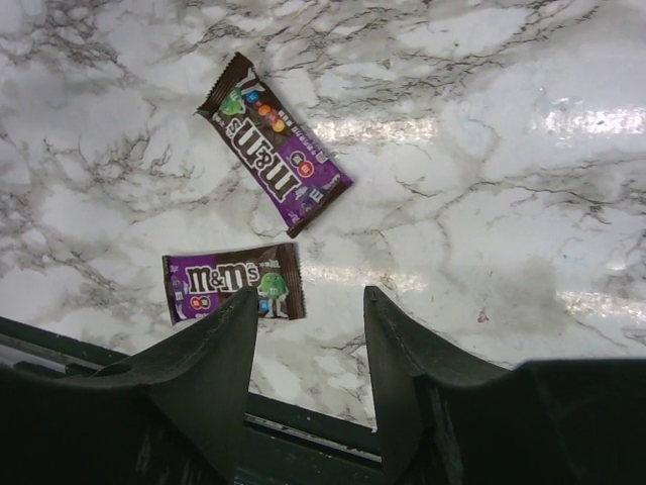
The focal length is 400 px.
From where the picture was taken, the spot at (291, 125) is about 0.285 meters away.
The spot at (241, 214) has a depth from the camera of 0.332 meters.
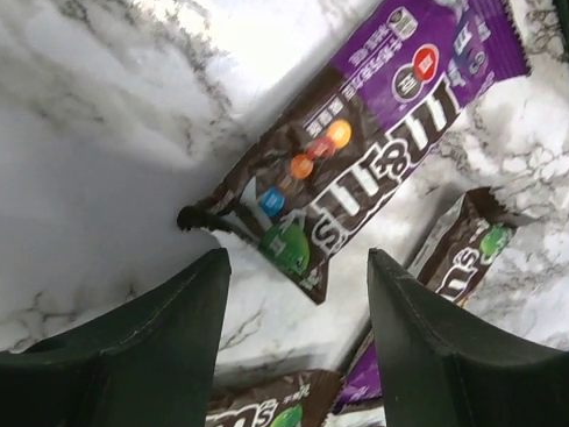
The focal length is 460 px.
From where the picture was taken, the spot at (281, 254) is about 0.145 meters away.
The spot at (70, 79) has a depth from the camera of 0.109 meters.
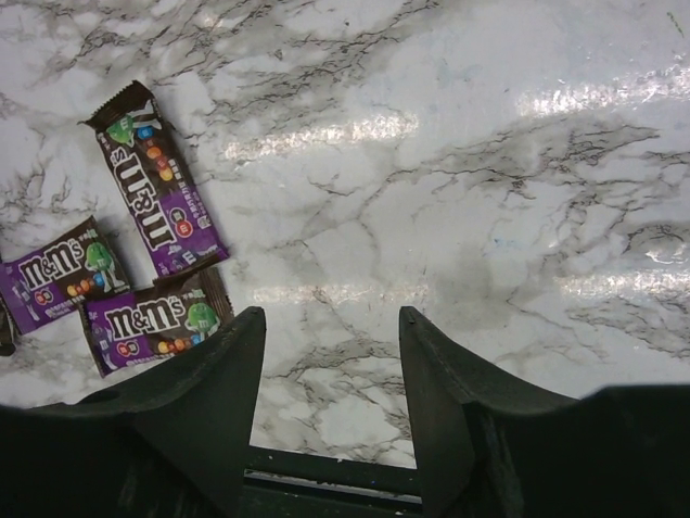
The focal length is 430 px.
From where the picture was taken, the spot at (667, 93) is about 0.200 meters away.
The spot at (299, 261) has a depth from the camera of 0.282 meters.
